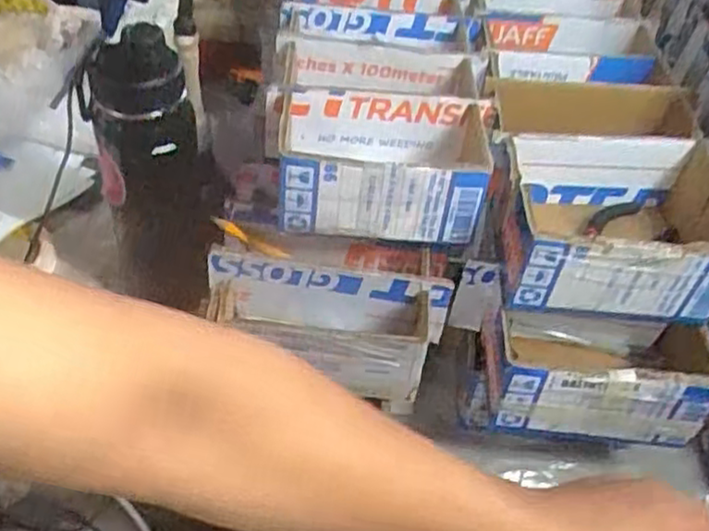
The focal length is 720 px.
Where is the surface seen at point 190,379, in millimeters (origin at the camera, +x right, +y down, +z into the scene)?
(-72, 50, 318)

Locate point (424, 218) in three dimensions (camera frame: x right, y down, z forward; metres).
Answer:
(0.052, -0.035, 0.537)

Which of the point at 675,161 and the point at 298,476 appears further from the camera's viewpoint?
the point at 675,161

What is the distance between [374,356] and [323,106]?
0.204m

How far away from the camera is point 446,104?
571 mm

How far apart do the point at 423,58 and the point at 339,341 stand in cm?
27.2

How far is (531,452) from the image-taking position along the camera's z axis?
2.081 ft

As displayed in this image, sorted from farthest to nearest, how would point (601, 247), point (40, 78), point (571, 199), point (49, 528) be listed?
point (40, 78) > point (49, 528) > point (571, 199) > point (601, 247)

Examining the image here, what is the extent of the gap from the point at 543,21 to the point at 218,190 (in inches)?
13.76

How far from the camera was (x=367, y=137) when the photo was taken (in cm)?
59.6

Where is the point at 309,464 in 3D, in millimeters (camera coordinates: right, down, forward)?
(-21, 93, 339)

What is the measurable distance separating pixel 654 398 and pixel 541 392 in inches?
3.05

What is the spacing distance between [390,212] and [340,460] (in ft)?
0.765

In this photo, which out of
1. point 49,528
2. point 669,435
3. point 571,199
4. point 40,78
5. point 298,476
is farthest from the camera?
point 40,78

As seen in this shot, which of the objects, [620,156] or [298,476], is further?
[620,156]

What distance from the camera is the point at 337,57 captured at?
625 millimetres

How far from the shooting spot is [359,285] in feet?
1.790

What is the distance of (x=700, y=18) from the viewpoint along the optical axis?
0.711 metres

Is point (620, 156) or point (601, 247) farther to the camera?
point (620, 156)

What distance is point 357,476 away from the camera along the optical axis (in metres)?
0.354

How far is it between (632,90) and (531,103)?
3.21 inches

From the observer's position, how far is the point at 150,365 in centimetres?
31.0

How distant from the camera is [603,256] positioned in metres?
0.474
